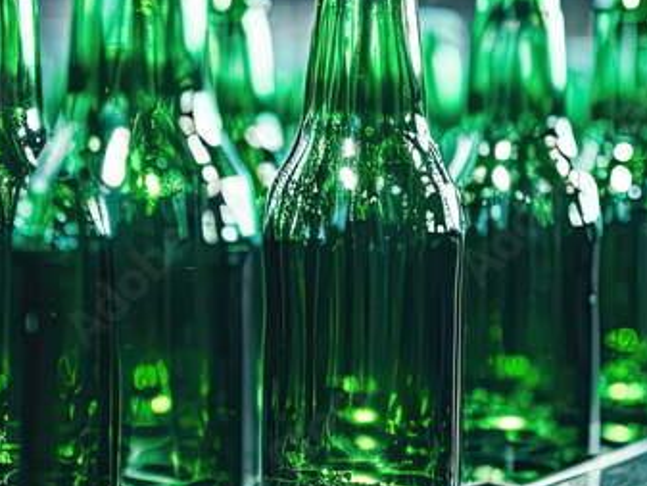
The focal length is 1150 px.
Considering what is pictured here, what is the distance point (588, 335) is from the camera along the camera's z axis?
697 millimetres

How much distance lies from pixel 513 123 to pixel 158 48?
0.29m

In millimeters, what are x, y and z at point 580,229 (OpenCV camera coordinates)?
(159, -9, 706)

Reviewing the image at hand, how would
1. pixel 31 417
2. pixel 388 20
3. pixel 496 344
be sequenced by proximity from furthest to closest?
pixel 496 344
pixel 388 20
pixel 31 417

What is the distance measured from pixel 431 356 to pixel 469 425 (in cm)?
14

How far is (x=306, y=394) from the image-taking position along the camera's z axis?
1.92 ft

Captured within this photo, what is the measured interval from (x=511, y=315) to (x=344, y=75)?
0.74 feet

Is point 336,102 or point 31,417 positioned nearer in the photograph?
point 31,417

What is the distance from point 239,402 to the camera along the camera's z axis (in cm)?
49

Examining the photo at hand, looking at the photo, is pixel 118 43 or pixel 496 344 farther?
pixel 496 344

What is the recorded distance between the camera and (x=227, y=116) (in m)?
0.88

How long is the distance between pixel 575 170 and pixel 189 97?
0.30m

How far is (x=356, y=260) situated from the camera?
1.91ft

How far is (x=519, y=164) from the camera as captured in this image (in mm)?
726

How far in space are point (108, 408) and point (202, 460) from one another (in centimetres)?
5

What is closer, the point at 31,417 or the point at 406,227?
the point at 31,417

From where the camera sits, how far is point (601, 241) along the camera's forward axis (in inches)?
32.3

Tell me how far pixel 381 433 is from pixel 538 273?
0.61 feet

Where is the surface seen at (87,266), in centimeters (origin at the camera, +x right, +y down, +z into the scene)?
(-10, 1, 48)

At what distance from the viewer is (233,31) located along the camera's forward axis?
0.86m

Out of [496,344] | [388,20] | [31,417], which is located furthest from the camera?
[496,344]

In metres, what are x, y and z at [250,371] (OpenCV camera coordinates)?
(-0.03, 0.05, 0.50)

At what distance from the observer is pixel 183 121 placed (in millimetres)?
510
